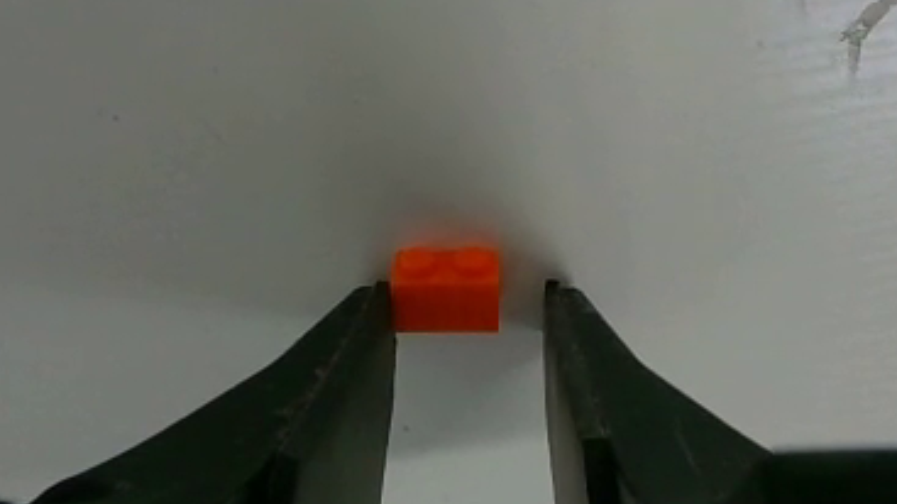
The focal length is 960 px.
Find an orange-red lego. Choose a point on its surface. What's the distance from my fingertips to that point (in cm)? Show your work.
Where the fingertips would meet: pixel (464, 304), depth: about 14.9 cm
Orange-red lego: pixel (446, 292), depth: about 14.0 cm
Forward = object depth - fingertip depth = 14.0 - 14.9 = -0.9 cm
Right of the fingertips: about -0.2 cm
Down from the fingertips: about -0.3 cm
Total distance = sqrt(forward^2 + right^2 + down^2) = sqrt((-0.9)^2 + (-0.2)^2 + (-0.3)^2) = 1.0 cm
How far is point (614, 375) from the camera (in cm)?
10.3
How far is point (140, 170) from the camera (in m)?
0.136
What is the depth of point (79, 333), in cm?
15.3
